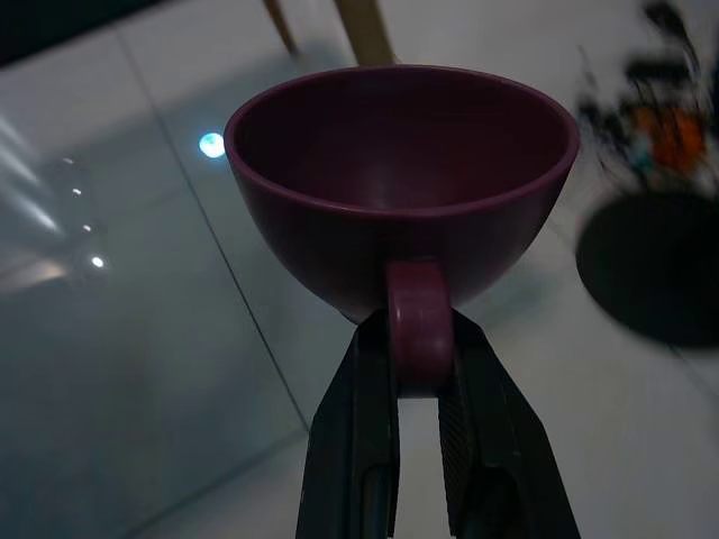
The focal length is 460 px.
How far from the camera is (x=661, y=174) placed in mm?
873

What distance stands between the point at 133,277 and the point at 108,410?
241 mm

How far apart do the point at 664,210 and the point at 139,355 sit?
0.983 metres

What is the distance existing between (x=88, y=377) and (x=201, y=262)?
28.0 centimetres

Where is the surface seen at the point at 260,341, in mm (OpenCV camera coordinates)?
(-174, 137, 800)

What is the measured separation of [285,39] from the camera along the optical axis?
3.538 ft

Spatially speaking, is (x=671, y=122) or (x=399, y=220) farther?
(x=671, y=122)

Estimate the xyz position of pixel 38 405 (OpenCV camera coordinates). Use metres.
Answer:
(-0.564, 0.250, 0.803)

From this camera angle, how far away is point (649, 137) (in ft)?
3.033

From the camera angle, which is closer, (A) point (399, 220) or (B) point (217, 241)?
(A) point (399, 220)

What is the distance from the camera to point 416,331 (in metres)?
0.081

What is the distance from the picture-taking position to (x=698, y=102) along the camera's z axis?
0.987 metres

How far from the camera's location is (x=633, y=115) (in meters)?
0.973

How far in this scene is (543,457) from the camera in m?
0.070

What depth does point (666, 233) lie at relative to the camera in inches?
31.97

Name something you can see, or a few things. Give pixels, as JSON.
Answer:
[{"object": "dark red cup", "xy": [400, 186]}]

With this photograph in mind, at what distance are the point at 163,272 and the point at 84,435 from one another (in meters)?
0.309
